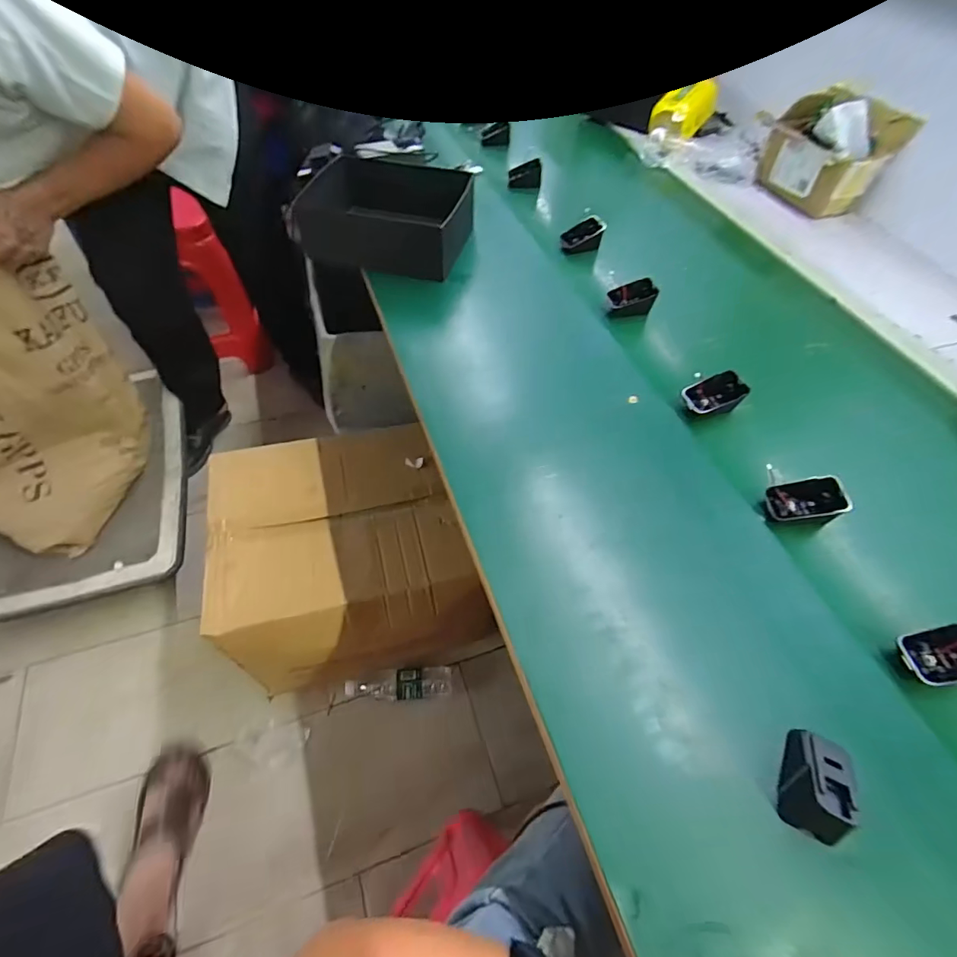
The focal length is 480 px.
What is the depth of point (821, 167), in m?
0.841
